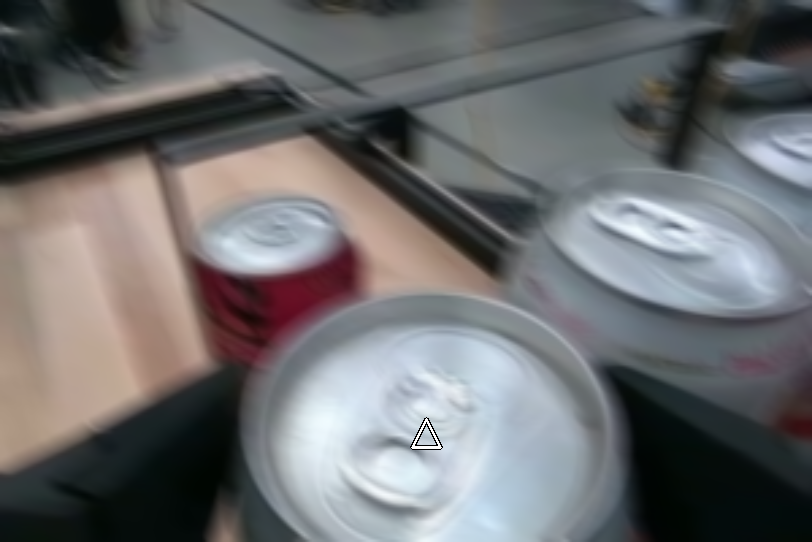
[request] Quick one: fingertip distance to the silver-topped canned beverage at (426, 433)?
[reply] The distance separating the silver-topped canned beverage at (426, 433) from the fingertips is 2.4 cm.
